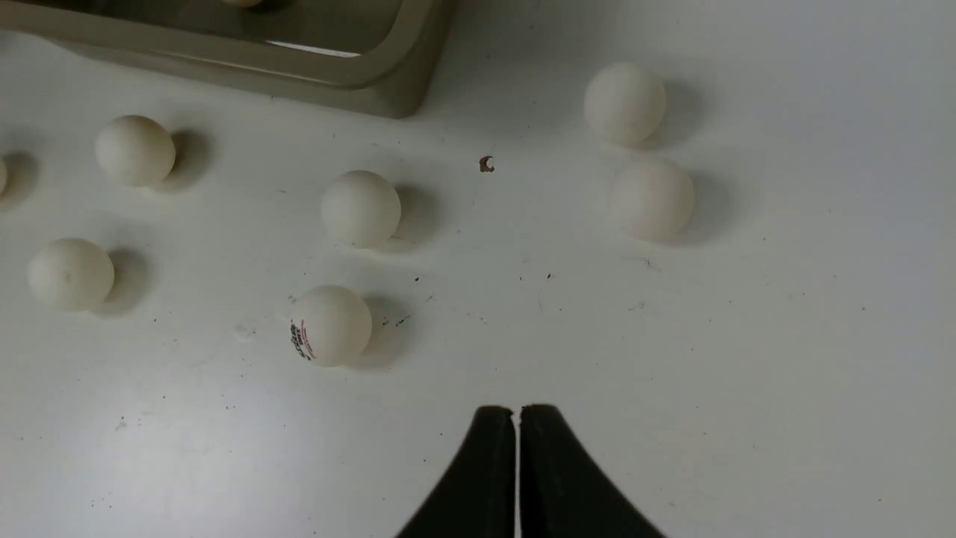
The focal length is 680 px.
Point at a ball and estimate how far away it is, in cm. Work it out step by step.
Location: (71, 267)
Edges: (70, 238), (70, 311)
Apparent size = 311 - 238 = 73 px
True size ≈ 3.9 cm
Depth = focal length × true size / apparent size = 680 × 3.9 / 73 = 36.3 cm
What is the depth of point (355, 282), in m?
0.365
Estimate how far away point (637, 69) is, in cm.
33.5
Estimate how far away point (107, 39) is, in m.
0.325
